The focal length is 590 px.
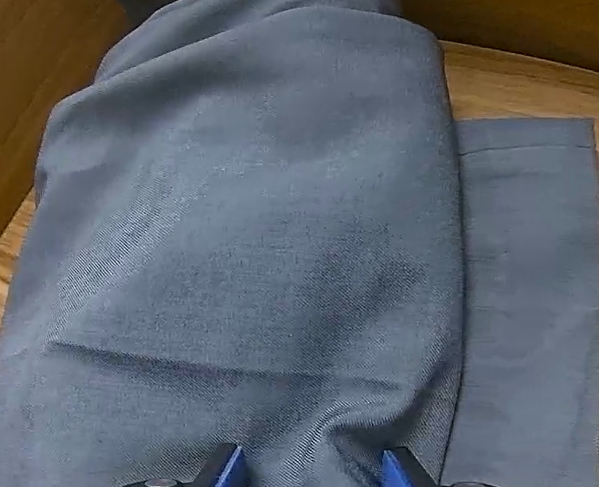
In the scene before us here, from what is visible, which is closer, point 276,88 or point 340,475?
point 340,475

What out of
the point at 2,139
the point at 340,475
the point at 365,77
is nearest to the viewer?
the point at 340,475

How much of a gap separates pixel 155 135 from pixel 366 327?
0.316 ft

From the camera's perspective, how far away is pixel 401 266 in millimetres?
167

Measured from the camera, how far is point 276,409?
0.489 ft

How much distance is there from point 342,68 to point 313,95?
0.01 m

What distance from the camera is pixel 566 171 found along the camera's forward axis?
0.671ft

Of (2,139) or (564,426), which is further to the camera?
(2,139)

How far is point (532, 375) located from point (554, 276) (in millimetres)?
39

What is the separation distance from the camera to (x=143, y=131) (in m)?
0.20

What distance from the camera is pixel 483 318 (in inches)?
7.43

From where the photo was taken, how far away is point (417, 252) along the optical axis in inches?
6.64

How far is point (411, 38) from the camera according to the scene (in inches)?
7.54

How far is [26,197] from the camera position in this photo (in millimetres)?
320

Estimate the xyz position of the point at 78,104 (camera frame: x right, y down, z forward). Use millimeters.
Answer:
(-84, -55, 209)

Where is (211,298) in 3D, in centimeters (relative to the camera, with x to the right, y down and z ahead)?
(-2.5, 1.5, 16.5)

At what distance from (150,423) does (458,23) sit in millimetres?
218
